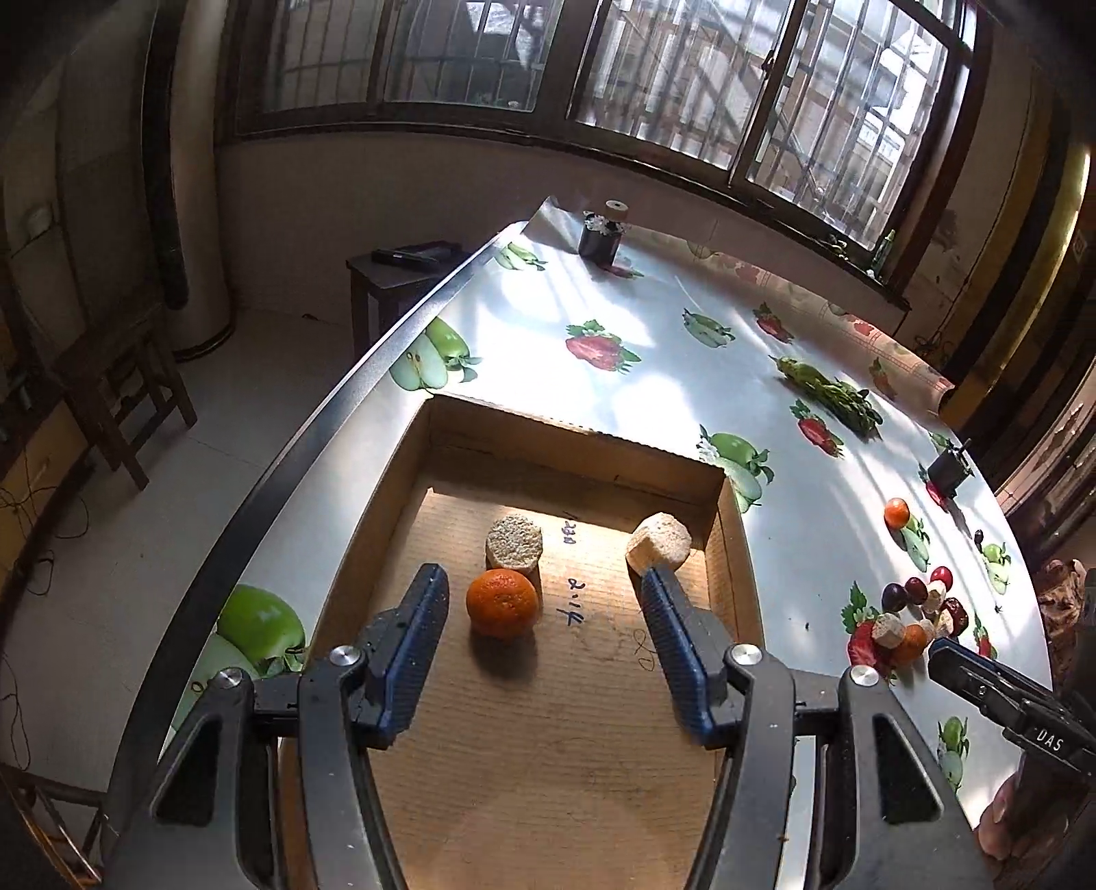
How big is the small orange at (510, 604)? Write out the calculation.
True size ≈ 3.5 cm
Edges: (466, 604), (539, 604)
Size in the image = 539 - 466 = 73 px
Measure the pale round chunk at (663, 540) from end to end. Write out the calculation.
True size ≈ 3.9 cm
Edges: (636, 572), (680, 521)
Size in the image = √((680 - 636)² + (572 - 521)²) = 67 px
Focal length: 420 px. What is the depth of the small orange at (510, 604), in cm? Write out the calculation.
Distance from the camera = focal length × true size / size in the image = 420 × 3.5 / 73 = 20.1 cm
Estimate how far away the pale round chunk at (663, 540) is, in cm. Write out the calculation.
Distance from the camera = focal length × true size / size in the image = 420 × 3.9 / 67 = 24.4 cm
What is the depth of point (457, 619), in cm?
20.1
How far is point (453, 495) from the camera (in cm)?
25.0
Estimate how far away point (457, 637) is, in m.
0.194
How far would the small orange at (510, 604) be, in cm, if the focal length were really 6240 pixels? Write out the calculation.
Distance from the camera = focal length × true size / size in the image = 6240 × 3.5 / 73 = 299.2 cm
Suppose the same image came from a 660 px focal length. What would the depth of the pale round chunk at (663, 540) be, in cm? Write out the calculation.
Distance from the camera = focal length × true size / size in the image = 660 × 3.9 / 67 = 38.4 cm
